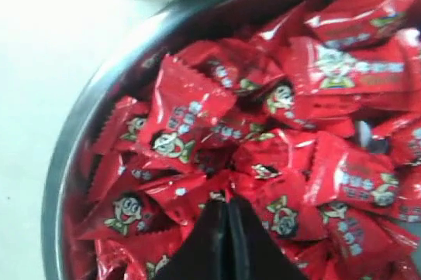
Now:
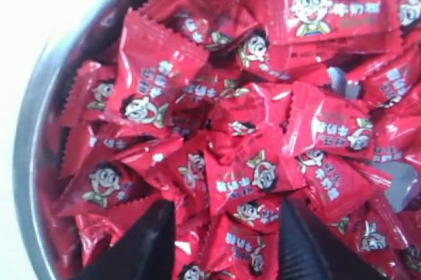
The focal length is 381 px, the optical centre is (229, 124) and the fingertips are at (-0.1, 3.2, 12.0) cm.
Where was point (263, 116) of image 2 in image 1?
[286, 162]
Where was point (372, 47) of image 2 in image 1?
[395, 104]
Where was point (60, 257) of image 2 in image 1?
out of view
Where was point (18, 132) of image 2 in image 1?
[55, 155]
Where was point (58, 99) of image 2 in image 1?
[95, 128]
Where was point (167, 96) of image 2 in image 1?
[194, 133]
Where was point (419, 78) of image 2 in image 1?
out of view
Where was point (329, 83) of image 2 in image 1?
[353, 135]
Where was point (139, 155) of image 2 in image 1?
[162, 188]
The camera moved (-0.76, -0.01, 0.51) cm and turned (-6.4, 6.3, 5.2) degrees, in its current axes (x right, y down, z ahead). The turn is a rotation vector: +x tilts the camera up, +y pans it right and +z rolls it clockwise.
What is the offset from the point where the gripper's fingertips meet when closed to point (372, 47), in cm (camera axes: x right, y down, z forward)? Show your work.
Match in image 1: (395, 104)
Lens distortion: small
Corrected for the turn = (395, 104) rotated by (6.4, -6.3, -5.2) degrees = (345, 50)
Disparity in x = 345 - 372 = -27 px
Pixels from centre = 345 - 229 = 116 px
Depth = (focal length * move right - pixels from centre * move ahead) / disparity = (381 * (-0.76) - 116 * 0.51) / (-27) = (-289.56 - 59.16) / (-27) = -348.72 / (-27) = 12.9 cm
Right of the camera = (x - centre x) * depth / focal length = (372 - 229) * 12.9 / 381 = 4.8 cm
Down from the camera = (y - centre y) * depth / focal length = (47 - 124) * 12.9 / 381 = -2.6 cm
Offset = (right, down, depth) - fingertips = (4.8, -2.6, 12.9) - (-0.1, 3.2, 12.0) = (4.9, -5.8, 0.9) cm
Between the fingers? no
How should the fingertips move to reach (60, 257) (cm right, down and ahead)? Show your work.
Match in image 1: out of view, so can't triangulate
Depth: about 16.4 cm
Right of the camera = (x - centre x) * depth / focal length = (60 - 229) * 16.4 / 381 = -7.3 cm
Down from the camera = (y - centre y) * depth / focal length = (257 - 124) * 16.4 / 381 = 5.7 cm
Offset = (right, down, depth) - fingertips = (-7.3, 5.7, 16.4) - (-0.1, 3.2, 12.0) = (-7.2, 2.5, 4.4) cm
Between the fingers? no
